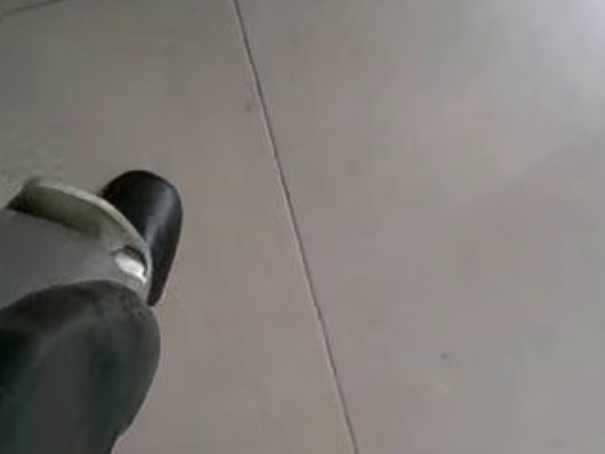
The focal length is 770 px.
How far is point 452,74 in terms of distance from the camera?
0.618 metres

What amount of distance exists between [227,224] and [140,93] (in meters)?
0.124

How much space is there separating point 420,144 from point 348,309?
147 millimetres

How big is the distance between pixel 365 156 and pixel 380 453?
25.3 cm

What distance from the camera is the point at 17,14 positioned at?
597 millimetres

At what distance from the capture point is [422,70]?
61.7 cm

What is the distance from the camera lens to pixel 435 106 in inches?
24.38

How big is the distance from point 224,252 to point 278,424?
0.503 ft

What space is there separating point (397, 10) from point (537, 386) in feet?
1.102

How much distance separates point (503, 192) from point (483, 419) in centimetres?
19.5

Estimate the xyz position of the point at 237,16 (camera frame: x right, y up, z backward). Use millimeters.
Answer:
(-51, 165, -607)

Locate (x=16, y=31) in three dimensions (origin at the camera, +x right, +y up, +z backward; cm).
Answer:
(-22.2, 15.2, -59.8)

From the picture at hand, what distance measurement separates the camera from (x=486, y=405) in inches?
25.39

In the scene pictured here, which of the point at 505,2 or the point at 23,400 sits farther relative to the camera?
the point at 505,2

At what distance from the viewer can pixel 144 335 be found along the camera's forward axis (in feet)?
0.350

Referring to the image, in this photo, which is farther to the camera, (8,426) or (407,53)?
(407,53)

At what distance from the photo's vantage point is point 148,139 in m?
0.610

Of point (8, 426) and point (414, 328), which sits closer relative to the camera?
point (8, 426)

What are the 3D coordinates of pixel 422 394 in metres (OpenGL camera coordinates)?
(0.103, -0.143, -0.641)

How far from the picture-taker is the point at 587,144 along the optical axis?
62.9 centimetres

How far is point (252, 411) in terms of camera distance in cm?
63.3
